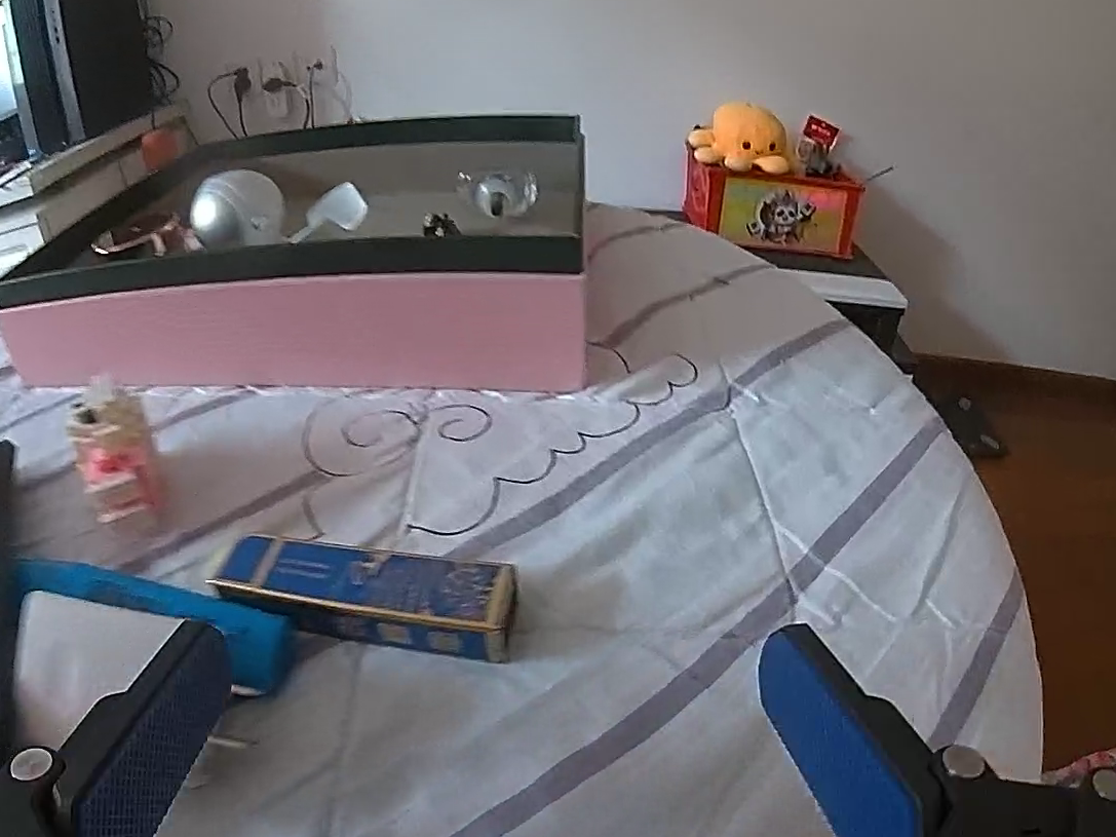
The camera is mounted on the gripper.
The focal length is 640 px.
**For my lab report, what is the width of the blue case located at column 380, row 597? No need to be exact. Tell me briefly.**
About 2cm.

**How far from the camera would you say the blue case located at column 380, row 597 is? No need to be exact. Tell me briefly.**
About 15cm.

